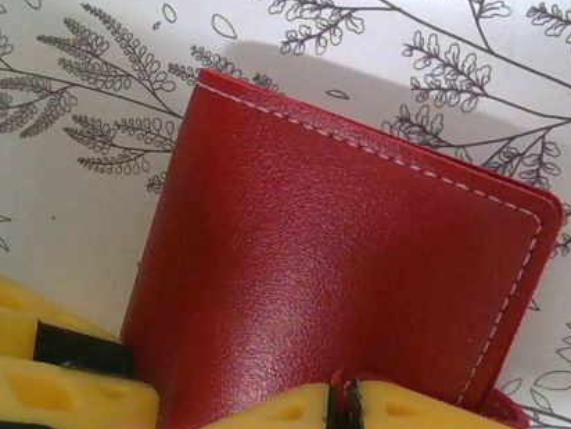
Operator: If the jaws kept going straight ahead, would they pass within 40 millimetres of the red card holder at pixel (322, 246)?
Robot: yes
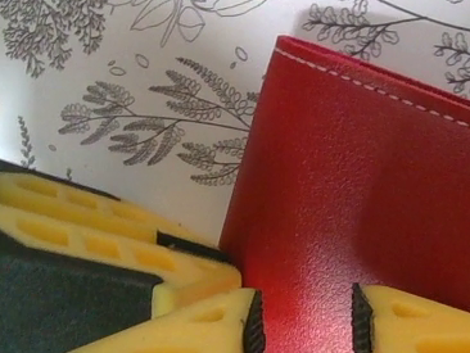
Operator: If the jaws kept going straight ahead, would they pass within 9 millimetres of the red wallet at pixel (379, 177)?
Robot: no
